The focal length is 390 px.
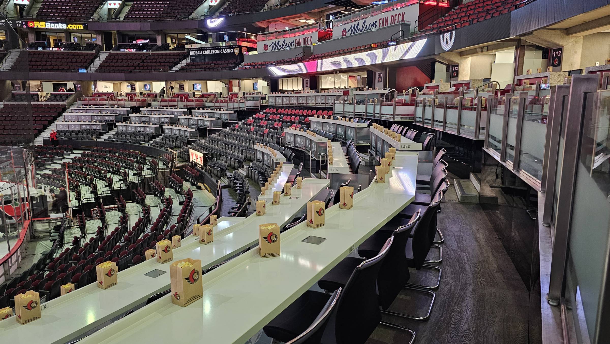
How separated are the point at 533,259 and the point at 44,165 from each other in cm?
1704

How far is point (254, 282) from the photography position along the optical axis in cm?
219

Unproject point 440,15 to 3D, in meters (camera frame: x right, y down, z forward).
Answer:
(7.28, -8.40, 20.77)

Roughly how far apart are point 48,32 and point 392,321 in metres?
48.7

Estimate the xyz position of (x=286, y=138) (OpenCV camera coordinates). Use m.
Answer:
(-0.71, -1.28, 14.58)

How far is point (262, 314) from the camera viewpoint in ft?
6.01

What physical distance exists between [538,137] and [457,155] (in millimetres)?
5391

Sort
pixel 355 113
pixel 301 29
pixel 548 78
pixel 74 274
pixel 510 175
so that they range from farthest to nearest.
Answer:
pixel 301 29
pixel 355 113
pixel 548 78
pixel 74 274
pixel 510 175

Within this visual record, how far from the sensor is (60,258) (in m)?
7.92

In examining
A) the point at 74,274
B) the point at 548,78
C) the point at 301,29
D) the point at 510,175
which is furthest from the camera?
the point at 301,29

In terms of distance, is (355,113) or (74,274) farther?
(355,113)

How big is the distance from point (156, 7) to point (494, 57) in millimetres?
35010

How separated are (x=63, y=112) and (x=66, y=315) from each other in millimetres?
33386

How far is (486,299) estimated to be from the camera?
3281 mm

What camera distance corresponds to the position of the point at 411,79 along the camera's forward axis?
21.8 metres

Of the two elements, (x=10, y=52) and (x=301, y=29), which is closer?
(x=10, y=52)

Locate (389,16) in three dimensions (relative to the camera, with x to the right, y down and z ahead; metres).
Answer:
(4.69, -8.65, 21.48)

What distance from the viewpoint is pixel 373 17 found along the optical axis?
22.4 metres

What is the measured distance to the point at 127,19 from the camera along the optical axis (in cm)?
3869

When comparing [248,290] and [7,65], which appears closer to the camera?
[248,290]

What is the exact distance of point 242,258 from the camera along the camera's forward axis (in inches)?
97.8

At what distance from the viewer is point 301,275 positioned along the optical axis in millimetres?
2234

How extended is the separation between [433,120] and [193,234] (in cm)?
748
